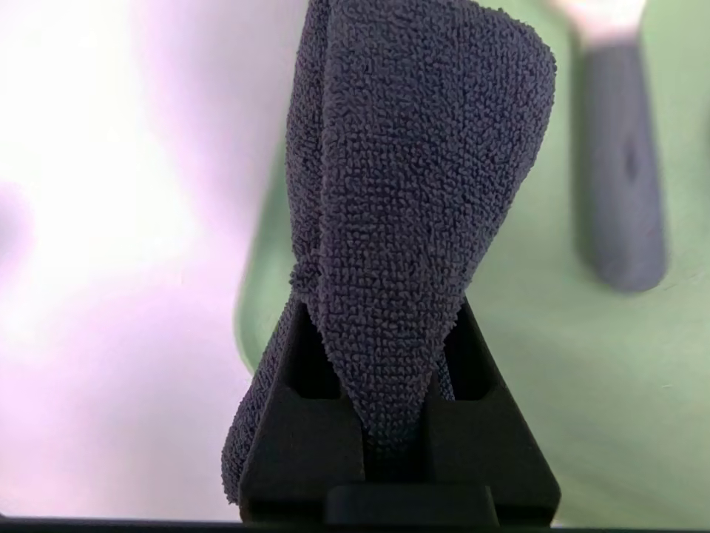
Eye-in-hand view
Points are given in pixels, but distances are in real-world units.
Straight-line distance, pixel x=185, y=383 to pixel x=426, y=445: 20.1 centimeters.
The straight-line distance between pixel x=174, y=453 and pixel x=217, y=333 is 7.4 centimeters.
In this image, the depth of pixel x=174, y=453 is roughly 24.9 centimeters.
